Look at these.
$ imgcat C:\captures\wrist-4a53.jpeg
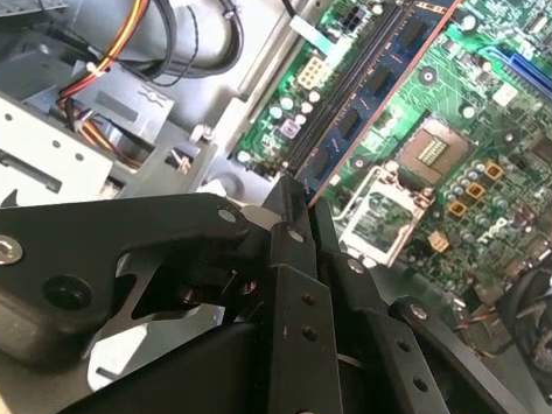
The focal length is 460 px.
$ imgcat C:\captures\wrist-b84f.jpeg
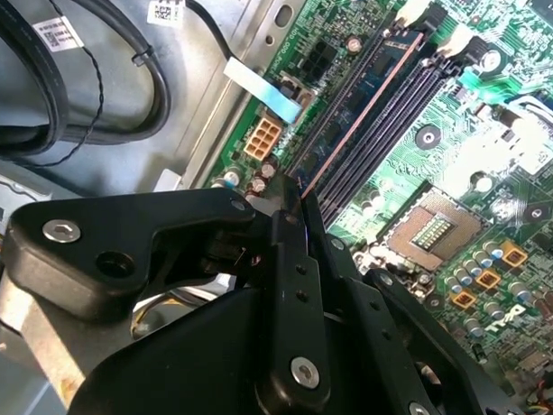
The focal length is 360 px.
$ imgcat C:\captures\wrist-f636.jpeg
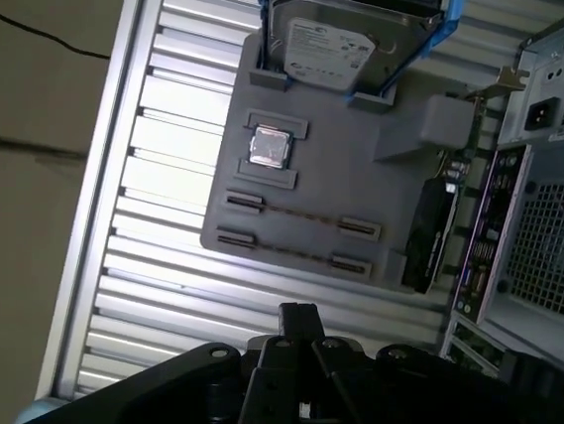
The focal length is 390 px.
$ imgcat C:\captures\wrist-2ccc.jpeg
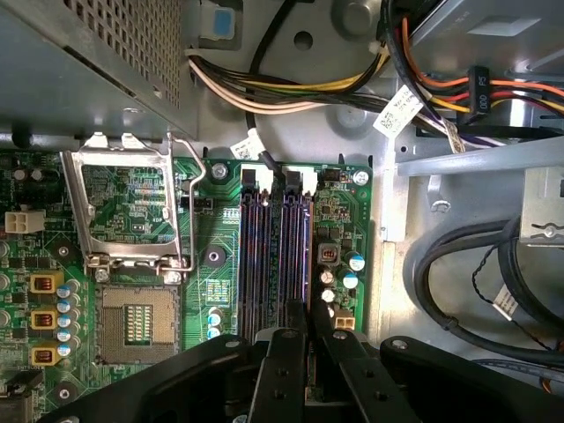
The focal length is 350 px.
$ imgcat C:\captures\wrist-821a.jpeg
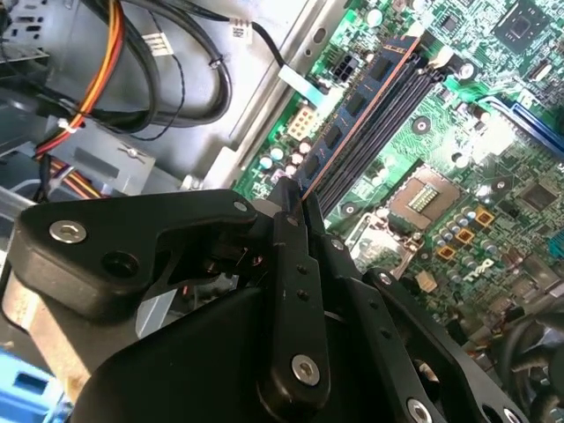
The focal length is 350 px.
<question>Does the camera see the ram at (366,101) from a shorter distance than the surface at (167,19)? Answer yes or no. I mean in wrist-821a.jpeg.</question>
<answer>yes</answer>
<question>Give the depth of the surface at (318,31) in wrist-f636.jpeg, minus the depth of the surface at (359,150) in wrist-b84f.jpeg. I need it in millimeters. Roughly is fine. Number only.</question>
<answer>90</answer>
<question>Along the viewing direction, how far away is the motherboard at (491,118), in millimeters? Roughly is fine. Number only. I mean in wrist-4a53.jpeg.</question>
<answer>319</answer>
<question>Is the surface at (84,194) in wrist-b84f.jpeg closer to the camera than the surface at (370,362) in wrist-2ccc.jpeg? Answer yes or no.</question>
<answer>no</answer>
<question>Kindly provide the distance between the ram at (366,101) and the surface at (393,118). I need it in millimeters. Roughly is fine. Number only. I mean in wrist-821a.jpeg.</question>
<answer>73</answer>
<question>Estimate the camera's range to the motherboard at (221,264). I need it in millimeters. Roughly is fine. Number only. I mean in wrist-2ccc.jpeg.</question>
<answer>178</answer>
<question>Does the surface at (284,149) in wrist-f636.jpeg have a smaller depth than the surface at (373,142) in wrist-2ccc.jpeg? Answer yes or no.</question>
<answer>no</answer>
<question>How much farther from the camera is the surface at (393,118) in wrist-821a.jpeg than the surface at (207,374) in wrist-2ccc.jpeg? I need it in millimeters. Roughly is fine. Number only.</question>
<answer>122</answer>
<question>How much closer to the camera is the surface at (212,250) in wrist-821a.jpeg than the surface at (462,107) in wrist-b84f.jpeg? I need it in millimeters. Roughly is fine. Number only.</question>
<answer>54</answer>
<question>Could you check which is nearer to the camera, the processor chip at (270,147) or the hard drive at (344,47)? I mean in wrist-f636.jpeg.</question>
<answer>hard drive</answer>
